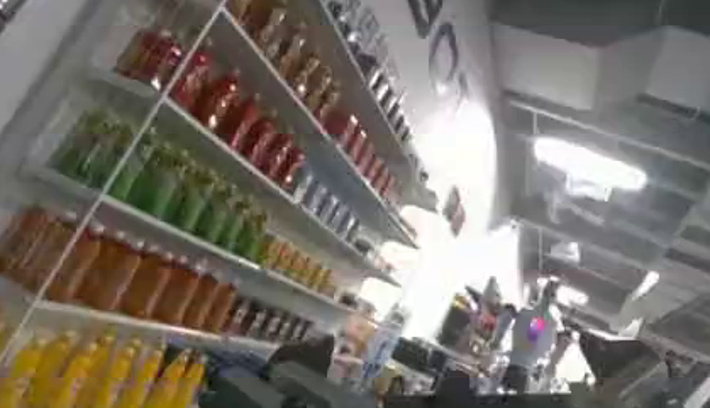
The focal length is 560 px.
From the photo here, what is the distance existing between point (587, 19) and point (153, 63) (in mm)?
3549

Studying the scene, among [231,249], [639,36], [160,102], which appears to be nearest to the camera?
[160,102]

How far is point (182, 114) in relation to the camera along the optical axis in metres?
1.718

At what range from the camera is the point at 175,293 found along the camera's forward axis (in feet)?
6.944

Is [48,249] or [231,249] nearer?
[48,249]

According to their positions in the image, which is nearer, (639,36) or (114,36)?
(114,36)

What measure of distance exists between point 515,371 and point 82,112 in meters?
3.021

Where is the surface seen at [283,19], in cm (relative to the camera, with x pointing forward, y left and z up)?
(203.5, 24.3, 64.8)

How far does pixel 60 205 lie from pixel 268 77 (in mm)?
755

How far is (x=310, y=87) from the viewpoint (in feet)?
7.448

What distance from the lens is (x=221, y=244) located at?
7.226 feet

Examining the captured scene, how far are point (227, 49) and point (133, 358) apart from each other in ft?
3.563

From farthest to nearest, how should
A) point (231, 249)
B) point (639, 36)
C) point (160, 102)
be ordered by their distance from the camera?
point (639, 36), point (231, 249), point (160, 102)

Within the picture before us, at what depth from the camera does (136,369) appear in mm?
2081

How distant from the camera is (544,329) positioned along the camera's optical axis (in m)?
3.670

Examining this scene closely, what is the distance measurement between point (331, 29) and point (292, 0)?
187 mm

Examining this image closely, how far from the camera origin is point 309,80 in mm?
2256

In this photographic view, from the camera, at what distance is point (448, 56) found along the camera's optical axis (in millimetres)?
4186

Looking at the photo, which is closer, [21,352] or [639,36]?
[21,352]

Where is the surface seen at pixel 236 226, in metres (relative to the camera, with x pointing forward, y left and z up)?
(2.210, 0.439, -0.084)

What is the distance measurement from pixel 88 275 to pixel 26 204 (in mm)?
261

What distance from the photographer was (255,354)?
10.085 feet

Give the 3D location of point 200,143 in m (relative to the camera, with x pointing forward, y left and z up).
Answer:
(1.928, 0.495, 0.198)
